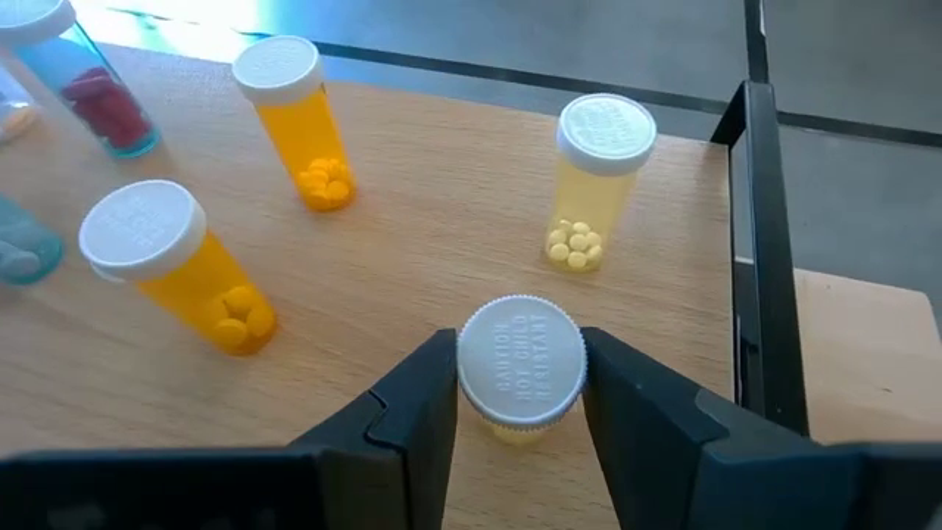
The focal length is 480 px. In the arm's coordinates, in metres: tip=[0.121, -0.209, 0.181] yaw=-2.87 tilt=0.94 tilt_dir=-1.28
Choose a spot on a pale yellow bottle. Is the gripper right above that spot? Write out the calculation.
Pale yellow bottle: pixel (518, 354)
Where the gripper would land: (526, 345)
Error right in the picture: about -0.002 m
Error up in the picture: about -0.007 m
Picture right, in the arm's axes = (cos(yaw), sin(yaw)) = (cos(-2.87), sin(-2.87)) = (-0.963, -0.268)
Picture up, in the arm's axes = (-sin(yaw), cos(yaw)) = (0.268, -0.963)
Move = error right * picture right + error up * picture up = -0.002 * (-0.963, -0.268) + (-0.007) * (0.268, -0.963) = (0.000, 0.007) m
Goal = tip + move = (0.121, -0.209) + (0.000, 0.007) = (0.121, -0.202) m
Length of the move = sqrt(0.000^2 + 0.007^2) = 0.007 m
Lined up (within 0.02 m)? 0.007 < 0.02, so yes
